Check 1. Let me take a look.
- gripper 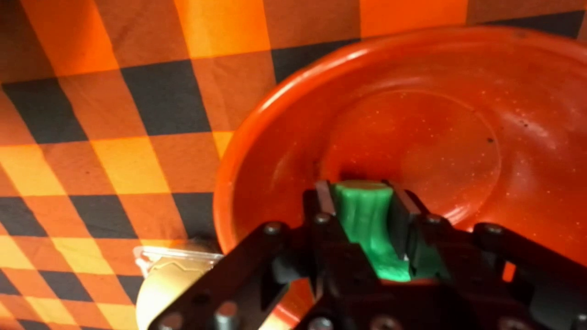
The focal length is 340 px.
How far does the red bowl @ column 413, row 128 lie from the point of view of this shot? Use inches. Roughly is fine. 6 inches
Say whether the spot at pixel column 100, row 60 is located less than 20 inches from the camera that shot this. yes
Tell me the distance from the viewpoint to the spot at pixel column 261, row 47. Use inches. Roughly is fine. 6 inches
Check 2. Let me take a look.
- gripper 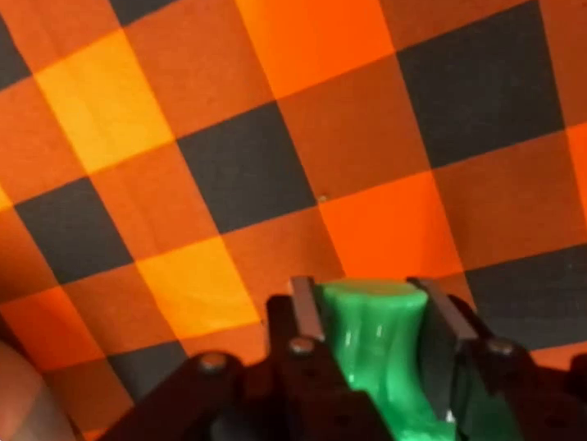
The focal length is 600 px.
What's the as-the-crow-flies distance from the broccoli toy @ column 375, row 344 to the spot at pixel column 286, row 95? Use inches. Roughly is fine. 4 inches
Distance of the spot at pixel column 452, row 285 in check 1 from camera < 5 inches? yes
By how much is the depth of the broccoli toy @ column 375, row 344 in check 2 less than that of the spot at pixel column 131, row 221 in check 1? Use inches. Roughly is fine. 3 inches
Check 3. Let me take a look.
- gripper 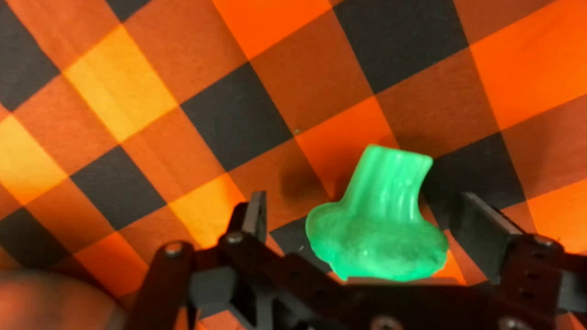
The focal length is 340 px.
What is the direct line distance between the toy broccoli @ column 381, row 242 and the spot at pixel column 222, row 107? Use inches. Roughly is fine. 4 inches
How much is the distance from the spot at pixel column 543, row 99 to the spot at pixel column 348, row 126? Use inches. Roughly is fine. 3 inches
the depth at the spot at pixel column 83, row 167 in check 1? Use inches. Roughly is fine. 8 inches
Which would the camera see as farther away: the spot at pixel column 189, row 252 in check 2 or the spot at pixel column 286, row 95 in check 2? the spot at pixel column 189, row 252 in check 2
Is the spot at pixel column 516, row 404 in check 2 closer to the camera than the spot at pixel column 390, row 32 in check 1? yes
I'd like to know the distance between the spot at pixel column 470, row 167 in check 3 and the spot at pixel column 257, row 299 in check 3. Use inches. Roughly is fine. 5 inches
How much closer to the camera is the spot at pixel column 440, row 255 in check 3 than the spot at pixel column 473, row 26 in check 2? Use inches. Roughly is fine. 2 inches
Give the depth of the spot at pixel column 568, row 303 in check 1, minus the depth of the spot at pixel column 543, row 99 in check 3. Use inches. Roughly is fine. -2 inches
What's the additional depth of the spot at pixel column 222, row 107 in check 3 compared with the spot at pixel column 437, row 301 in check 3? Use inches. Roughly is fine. 3 inches
